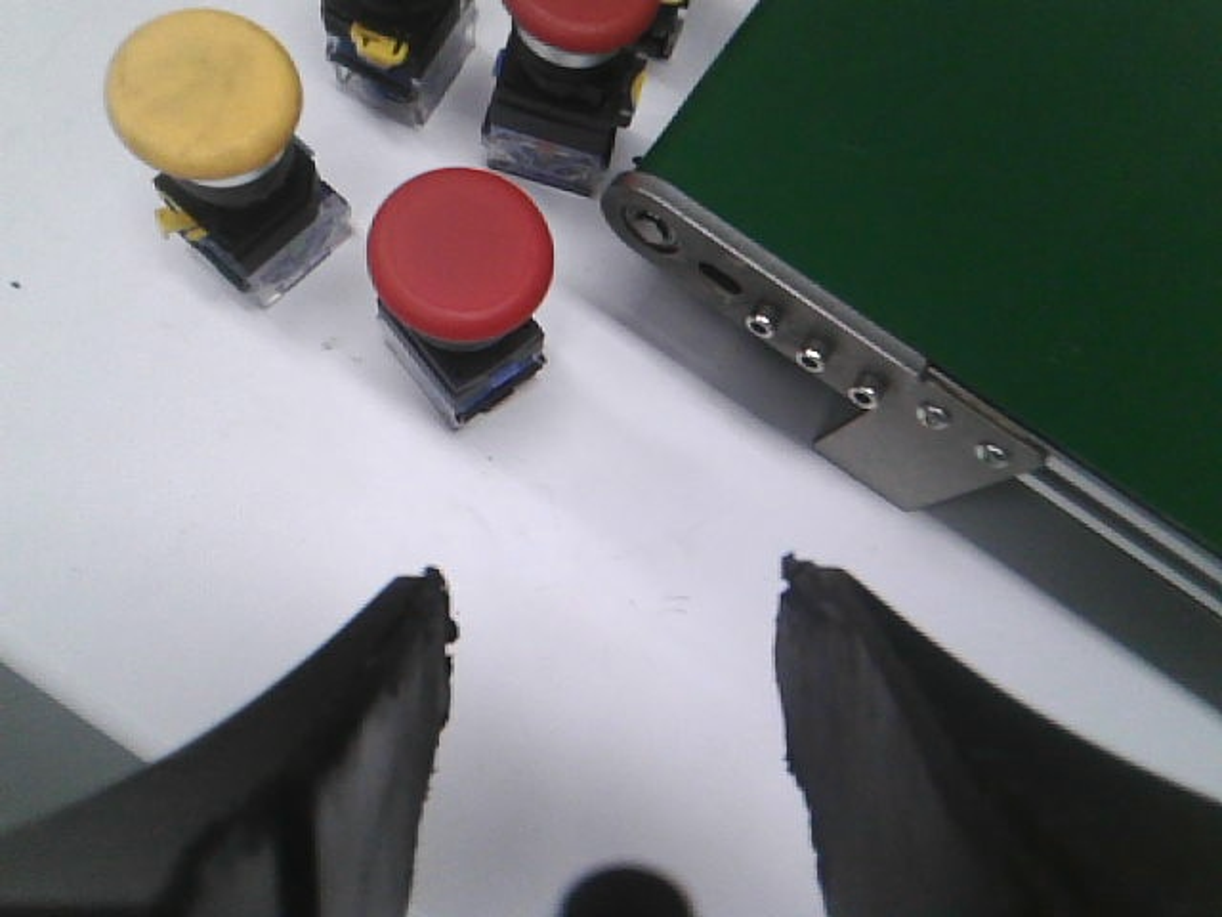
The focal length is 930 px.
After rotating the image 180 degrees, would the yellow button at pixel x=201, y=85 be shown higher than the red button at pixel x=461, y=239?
No.
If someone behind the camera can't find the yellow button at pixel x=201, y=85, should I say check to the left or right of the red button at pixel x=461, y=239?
Left.
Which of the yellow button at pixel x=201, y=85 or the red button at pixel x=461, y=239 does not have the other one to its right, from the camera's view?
The red button.
